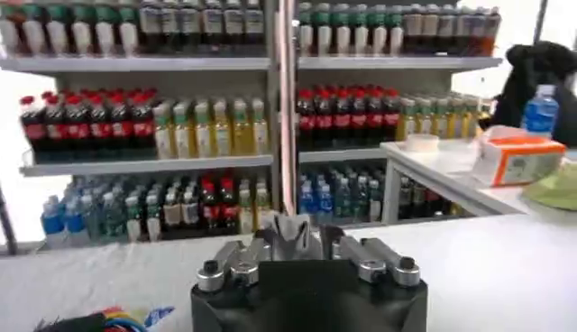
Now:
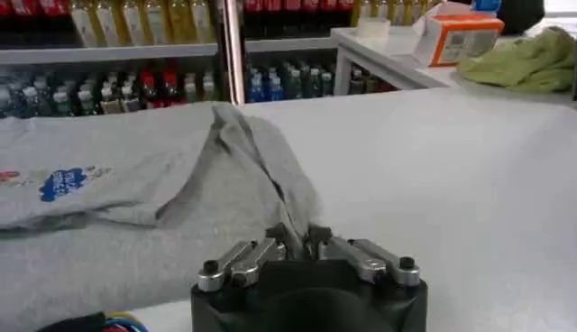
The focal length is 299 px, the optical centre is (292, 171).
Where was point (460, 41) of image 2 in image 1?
[522, 164]
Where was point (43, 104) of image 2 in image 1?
[116, 207]
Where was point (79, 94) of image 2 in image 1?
[147, 198]
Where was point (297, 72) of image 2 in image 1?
[346, 180]
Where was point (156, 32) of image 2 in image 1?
[221, 146]
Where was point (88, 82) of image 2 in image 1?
[156, 187]
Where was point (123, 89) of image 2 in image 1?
[185, 194]
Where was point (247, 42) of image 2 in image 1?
[300, 154]
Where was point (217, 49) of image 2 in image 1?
[272, 160]
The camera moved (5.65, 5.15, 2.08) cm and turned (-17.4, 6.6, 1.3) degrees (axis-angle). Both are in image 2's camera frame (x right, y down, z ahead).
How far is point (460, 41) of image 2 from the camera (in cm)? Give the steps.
Match in image 1: (522, 164)
Lens distortion: small
With the camera's turn undone = (522, 164) rotated by (17.4, -6.6, -1.3) degrees = (481, 69)
Parallax in y = 69 - 41 = 28 px
Pixels from centre = 69 - 171 = -102 px
Depth = (focal length * move down - pixels from centre * move ahead) / parallax = (299 * 5.15 - (-102) * 2.08) / 28 = (1539.85 - (-212.16)) / 28 = 1752.01 / 28 = 62.6 cm
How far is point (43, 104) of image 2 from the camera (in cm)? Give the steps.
Match in image 1: (116, 207)
Lens distortion: small
With the camera's turn undone = (116, 207) rotated by (17.4, -6.6, -1.3) degrees = (64, 119)
Parallax in x = 64 - 43 = 21 px
Pixels from centre = 64 - 292 = -228 px
Depth = (focal length * move right - pixels from centre * move ahead) / parallax = (299 * 5.65 - (-228) * 2.08) / 21 = (1689.35 - (-474.24)) / 21 = 2163.59 / 21 = 103.0 cm
